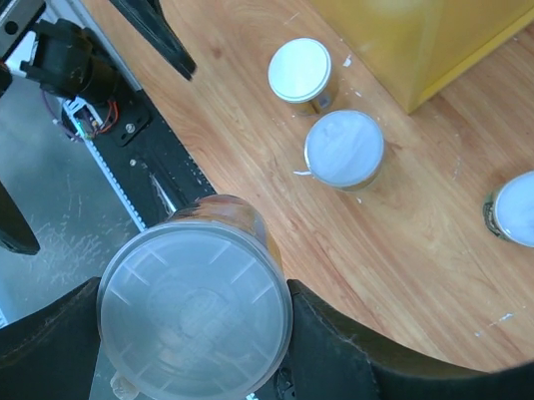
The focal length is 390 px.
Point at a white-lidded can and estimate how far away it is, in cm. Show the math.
Pixel: (301, 80)
Opposite edges: (291, 40), (312, 113)
Apparent size = sqrt((312 - 291)^2 + (113 - 40)^2) = 76 px
True size ≈ 8.3 cm
Distance = focal length * true size / apparent size = 390 * 8.3 / 76 = 42.6 cm
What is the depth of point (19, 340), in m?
0.088
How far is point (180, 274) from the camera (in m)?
0.124
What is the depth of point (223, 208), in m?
0.164
